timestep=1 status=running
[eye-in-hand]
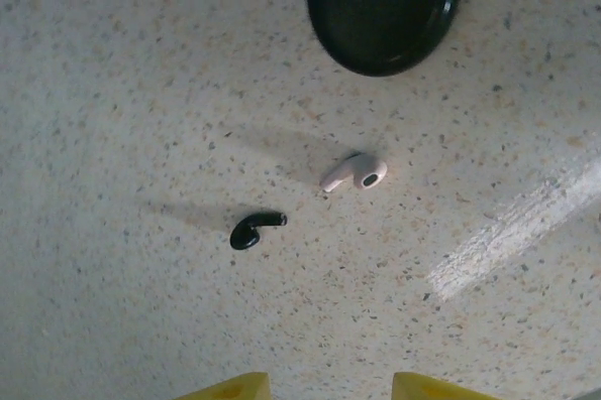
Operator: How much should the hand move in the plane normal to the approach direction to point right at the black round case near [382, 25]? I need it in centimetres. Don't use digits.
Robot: Right by two centimetres, up by eight centimetres
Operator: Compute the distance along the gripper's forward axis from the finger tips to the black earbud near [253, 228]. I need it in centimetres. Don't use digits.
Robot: Twelve centimetres
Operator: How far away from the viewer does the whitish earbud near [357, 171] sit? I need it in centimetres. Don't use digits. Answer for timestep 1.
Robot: Sixteen centimetres
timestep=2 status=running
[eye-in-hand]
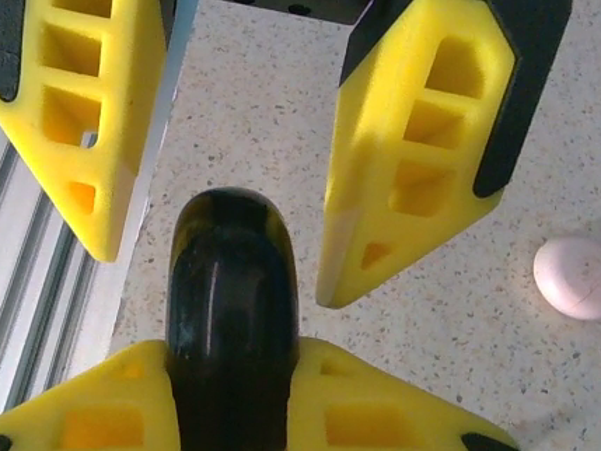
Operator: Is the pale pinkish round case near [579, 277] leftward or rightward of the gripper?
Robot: Right
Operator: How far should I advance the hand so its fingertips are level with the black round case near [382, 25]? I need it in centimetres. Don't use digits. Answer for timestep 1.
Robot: Seven centimetres
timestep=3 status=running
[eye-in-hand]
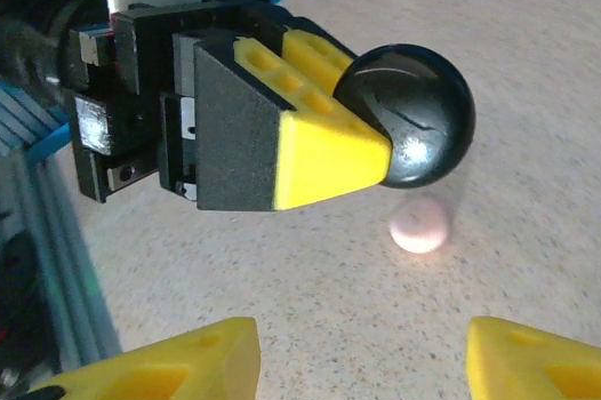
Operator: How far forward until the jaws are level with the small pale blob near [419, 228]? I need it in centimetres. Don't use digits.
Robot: Twenty-two centimetres
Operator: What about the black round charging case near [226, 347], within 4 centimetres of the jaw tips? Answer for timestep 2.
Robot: Yes
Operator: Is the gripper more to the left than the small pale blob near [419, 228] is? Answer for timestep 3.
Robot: Yes
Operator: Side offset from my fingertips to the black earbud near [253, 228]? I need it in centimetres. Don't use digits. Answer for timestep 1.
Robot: Left by four centimetres
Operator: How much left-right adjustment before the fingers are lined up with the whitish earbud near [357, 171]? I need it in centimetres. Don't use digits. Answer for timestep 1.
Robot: Right by one centimetre
